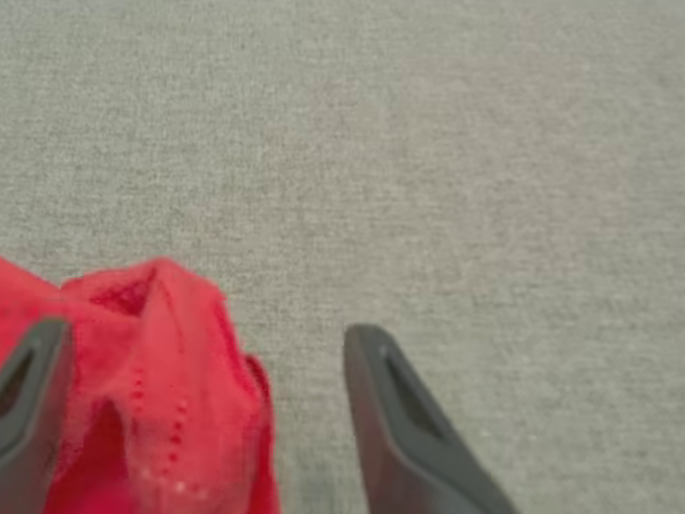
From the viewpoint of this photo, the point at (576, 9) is 275 millimeters away.
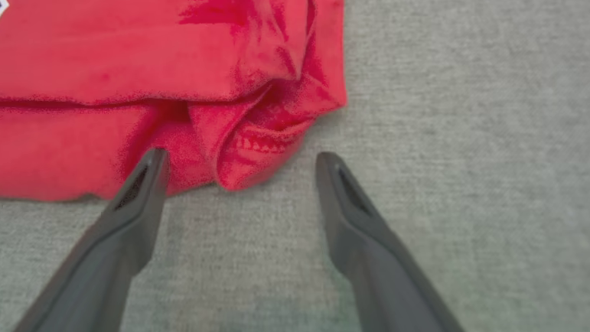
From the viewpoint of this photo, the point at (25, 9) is 136 millimeters away.
